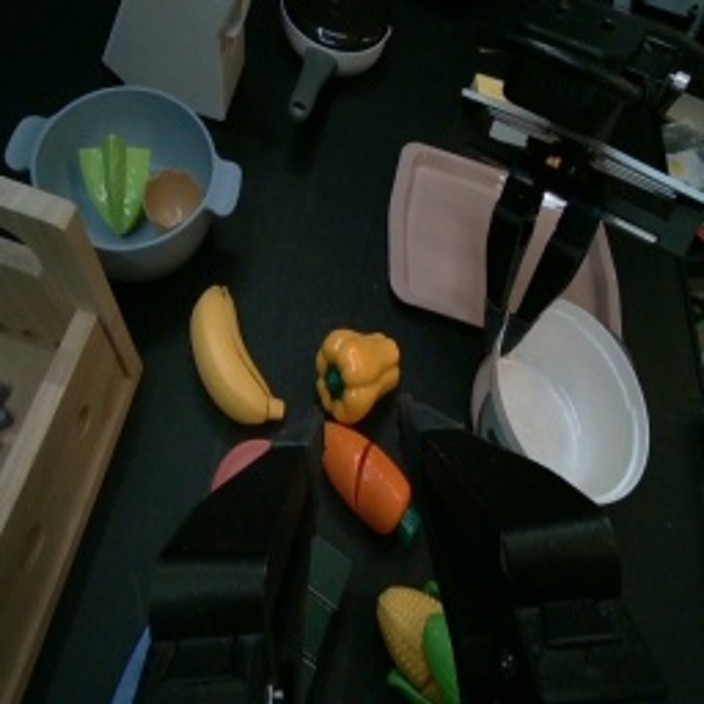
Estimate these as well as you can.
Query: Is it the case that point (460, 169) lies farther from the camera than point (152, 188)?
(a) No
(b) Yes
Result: b
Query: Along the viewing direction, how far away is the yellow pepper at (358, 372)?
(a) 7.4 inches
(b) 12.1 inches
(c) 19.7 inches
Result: b
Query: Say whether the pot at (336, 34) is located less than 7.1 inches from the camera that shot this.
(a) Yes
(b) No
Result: b
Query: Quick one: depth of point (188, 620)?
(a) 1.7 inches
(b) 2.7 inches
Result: b
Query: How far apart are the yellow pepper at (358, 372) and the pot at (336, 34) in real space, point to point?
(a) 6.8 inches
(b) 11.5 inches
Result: b
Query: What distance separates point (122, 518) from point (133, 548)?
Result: 0.7 inches
